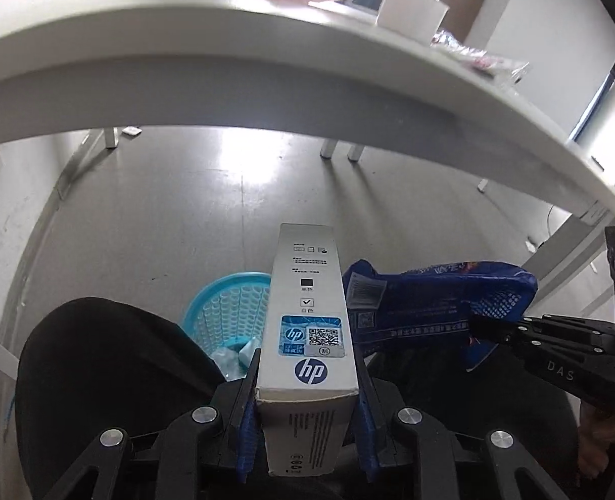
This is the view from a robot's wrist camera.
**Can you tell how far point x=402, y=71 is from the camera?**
12.3 cm

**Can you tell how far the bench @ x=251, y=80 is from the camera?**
12.1 cm

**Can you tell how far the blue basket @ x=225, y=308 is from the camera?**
62.7 cm

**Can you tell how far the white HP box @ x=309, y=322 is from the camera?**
11.7 cm

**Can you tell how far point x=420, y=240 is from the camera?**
125.9 cm

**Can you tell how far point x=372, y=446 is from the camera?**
7.4 cm

